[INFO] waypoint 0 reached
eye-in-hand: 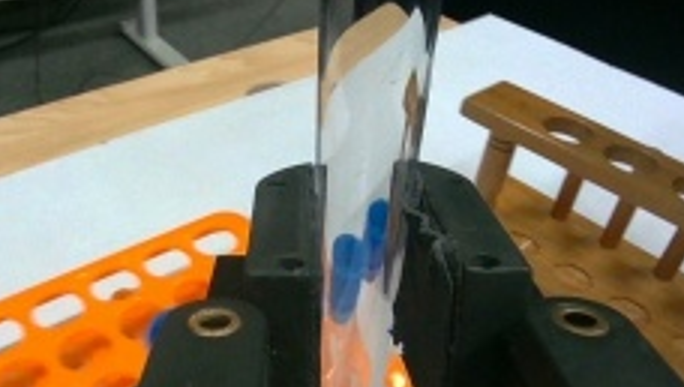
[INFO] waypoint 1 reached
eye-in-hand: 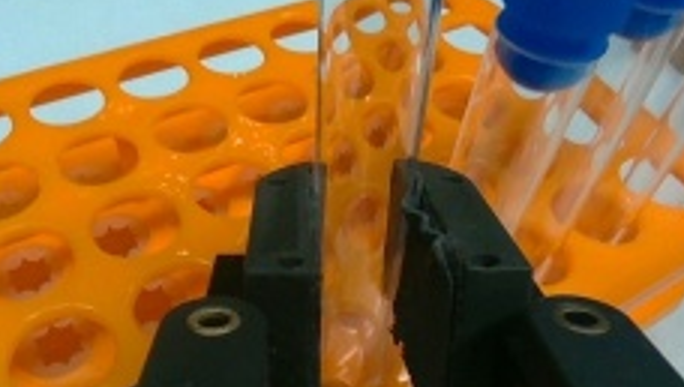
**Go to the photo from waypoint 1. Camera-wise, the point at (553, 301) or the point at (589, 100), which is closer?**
I'd say the point at (553, 301).

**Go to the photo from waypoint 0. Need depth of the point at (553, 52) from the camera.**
The depth is 58.4 cm.

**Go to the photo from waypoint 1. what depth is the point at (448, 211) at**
8.3 cm, roughly.

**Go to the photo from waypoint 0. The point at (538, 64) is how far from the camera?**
I'd estimate 56.1 cm.

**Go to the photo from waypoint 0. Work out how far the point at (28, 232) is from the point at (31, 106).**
Roughly 137.4 cm.

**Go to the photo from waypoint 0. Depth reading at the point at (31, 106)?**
Somewhere near 153.8 cm.

